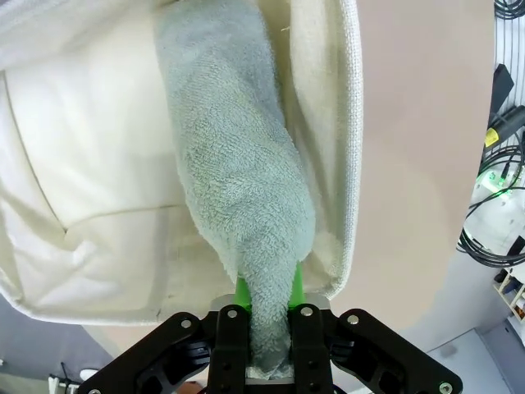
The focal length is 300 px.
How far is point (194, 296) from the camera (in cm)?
20.6
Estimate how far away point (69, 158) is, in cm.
23.7
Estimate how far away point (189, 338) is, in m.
0.097
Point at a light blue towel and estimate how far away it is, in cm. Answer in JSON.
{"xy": [243, 178], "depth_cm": 14.5}
